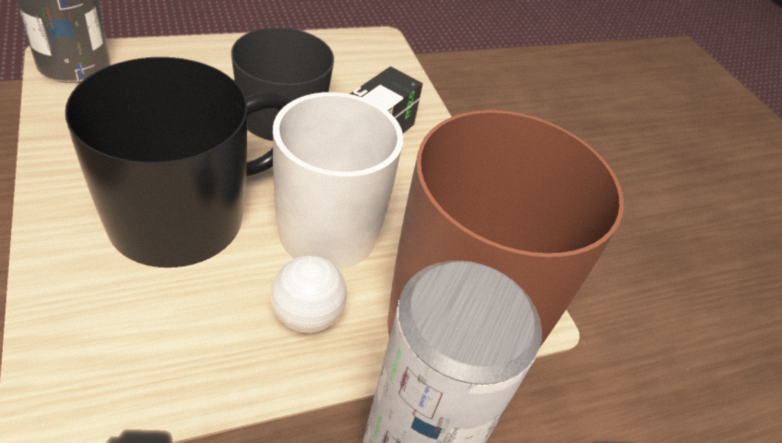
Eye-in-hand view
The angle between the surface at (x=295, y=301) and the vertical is 38 degrees.
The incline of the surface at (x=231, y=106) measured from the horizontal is 89 degrees.
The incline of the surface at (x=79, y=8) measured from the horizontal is 90 degrees.
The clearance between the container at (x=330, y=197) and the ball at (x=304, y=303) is 11 millimeters.
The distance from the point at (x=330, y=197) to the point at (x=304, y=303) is 58 millimeters.
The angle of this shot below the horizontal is 46 degrees.
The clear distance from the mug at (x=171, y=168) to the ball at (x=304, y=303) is 47 millimeters.
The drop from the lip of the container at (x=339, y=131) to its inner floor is 79 millimeters.
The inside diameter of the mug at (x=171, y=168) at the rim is 91 millimeters.
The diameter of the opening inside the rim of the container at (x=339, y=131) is 66 millimeters.
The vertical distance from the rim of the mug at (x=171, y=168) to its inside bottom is 84 millimeters.
